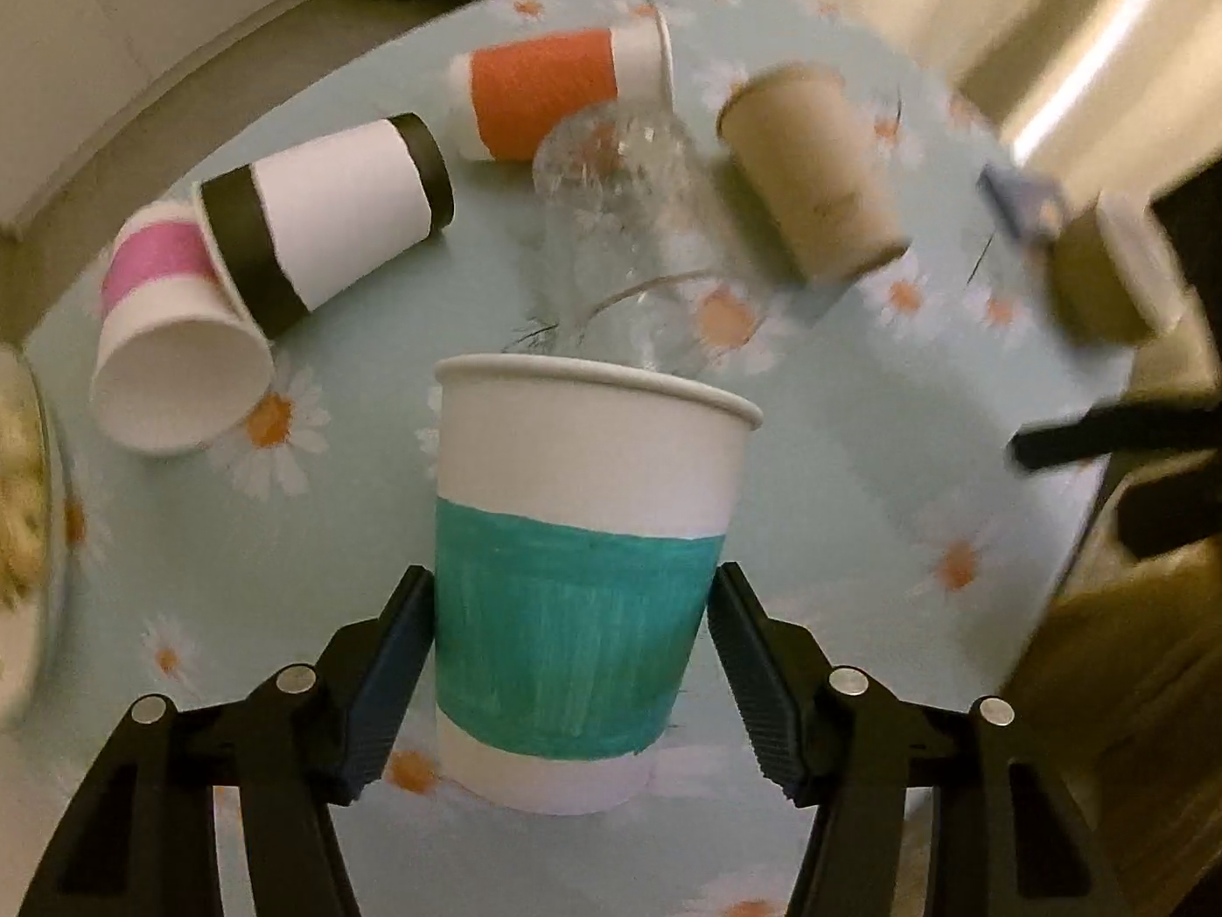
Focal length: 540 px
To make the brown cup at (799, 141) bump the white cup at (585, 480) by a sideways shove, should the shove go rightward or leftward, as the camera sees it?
Leftward

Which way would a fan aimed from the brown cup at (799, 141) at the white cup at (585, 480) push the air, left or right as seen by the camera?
Left

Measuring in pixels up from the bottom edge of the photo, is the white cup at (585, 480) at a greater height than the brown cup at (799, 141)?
No

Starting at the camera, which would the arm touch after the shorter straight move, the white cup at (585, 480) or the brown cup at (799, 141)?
The white cup

